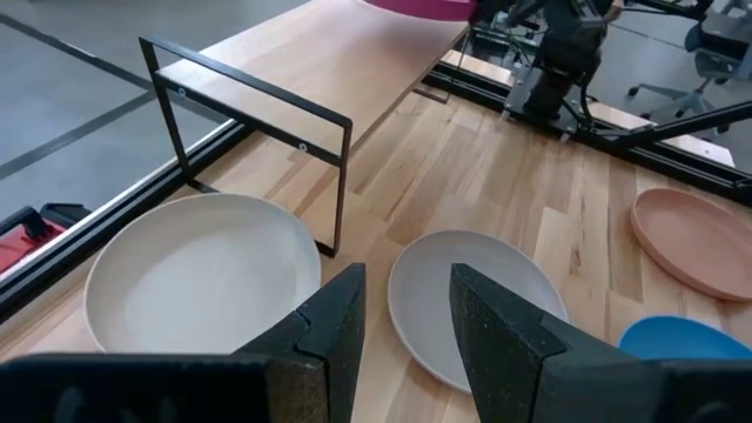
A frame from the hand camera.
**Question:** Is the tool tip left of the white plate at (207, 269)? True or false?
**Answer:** False

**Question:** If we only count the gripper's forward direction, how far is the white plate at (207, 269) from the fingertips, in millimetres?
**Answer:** 243 millimetres

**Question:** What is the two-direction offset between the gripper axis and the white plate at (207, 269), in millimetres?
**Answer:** Left 183 millimetres and down 127 millimetres

